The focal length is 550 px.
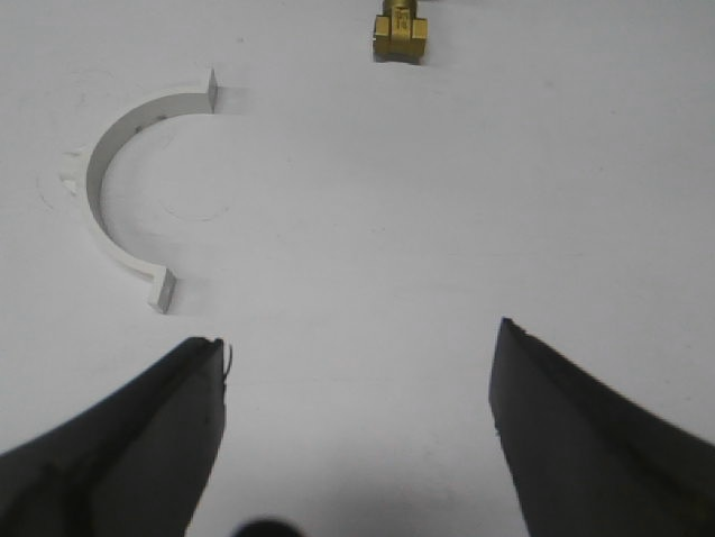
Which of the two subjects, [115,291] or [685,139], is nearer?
[115,291]

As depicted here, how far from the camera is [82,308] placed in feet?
0.98

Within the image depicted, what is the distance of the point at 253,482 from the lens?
0.916 ft

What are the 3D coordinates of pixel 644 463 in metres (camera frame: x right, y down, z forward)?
(0.036, 0.024, 0.071)

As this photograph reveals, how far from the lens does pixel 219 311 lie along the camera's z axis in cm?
30.5

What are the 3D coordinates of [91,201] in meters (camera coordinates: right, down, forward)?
(-0.147, -0.037, 0.305)

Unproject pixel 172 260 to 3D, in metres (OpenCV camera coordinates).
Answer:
(-0.105, -0.005, 0.313)

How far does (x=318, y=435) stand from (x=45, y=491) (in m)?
0.23

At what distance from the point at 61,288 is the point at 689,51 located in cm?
44.0

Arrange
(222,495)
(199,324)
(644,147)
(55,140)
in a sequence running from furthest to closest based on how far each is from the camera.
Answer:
(644,147), (55,140), (199,324), (222,495)

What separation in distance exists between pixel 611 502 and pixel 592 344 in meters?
0.26

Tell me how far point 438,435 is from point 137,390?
227 mm

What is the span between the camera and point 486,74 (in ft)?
1.22

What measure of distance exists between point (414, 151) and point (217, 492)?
0.732ft

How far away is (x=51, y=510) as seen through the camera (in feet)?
0.21

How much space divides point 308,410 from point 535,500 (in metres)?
0.20

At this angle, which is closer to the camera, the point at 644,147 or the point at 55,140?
the point at 55,140

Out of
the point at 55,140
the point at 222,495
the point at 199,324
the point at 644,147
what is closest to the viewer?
the point at 222,495

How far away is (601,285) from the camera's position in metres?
0.32

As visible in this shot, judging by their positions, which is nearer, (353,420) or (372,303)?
(353,420)

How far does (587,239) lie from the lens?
1.093 ft

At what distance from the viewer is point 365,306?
312 mm

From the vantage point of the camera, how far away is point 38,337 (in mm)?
293
